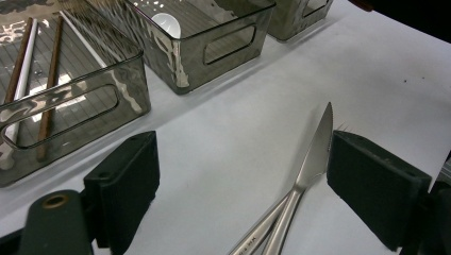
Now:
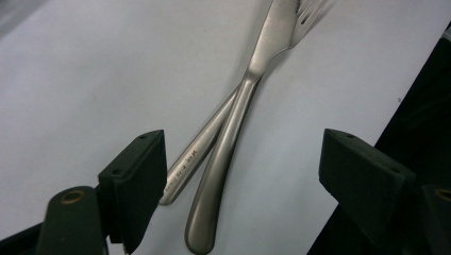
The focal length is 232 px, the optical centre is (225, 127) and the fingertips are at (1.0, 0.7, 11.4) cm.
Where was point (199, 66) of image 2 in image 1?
[260, 175]
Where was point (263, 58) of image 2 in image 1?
[305, 177]
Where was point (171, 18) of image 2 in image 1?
[243, 142]
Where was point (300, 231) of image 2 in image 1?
out of view
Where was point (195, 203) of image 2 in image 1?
out of view
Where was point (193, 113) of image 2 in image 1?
[254, 207]
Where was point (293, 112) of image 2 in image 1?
[327, 220]
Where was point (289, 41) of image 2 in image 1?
[323, 169]
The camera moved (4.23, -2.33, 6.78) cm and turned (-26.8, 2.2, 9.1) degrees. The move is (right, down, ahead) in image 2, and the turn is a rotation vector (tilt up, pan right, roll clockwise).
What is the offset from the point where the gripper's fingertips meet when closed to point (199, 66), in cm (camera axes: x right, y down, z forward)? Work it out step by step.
In image 1: (260, 175)
Lens distortion: small
Without the rotation = (260, 175) rotated by (26.8, -2.2, -9.1) degrees = (250, 59)
Shift in x = 250 - 199 = 51 px
Pixels from centre = 250 - 225 = 25 px
Depth = (focal length * move right - pixels from centre * move ahead) / shift = (232 * 4.23 - 25 * 6.78) / 51 = (981.36 - 169.5) / 51 = 811.86 / 51 = 15.9 cm
Right of the camera = (x - centre x) * depth / focal length = (199 - 225) * 15.9 / 232 = -1.8 cm
Down from the camera = (y - centre y) * depth / focal length = (66 - 127) * 15.9 / 232 = -4.2 cm
From the fingertips = (right, down, depth) - fingertips = (-1.8, -4.2, 15.9) - (1.0, 0.7, 11.4) = (-2.8, -4.9, 4.5) cm
Between the fingers? no
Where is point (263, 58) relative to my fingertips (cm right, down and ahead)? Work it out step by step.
In image 1: (305, 177)
Lens distortion: small
Without the rotation = (305, 177) rotated by (26.8, -2.2, -9.1) degrees = (295, 54)
Shift in x = 295 - 263 = 32 px
Pixels from centre = 295 - 225 = 70 px
Depth = (focal length * move right - pixels from centre * move ahead) / shift = (232 * 4.23 - 70 * 6.78) / 32 = (981.36 - 474.6) / 32 = 506.76 / 32 = 15.8 cm
Right of the camera = (x - centre x) * depth / focal length = (263 - 225) * 15.8 / 232 = 2.6 cm
Down from the camera = (y - centre y) * depth / focal length = (58 - 127) * 15.8 / 232 = -4.7 cm
From the fingertips = (right, down, depth) - fingertips = (2.6, -4.7, 15.8) - (1.0, 0.7, 11.4) = (1.6, -5.4, 4.4) cm
Between the fingers? no
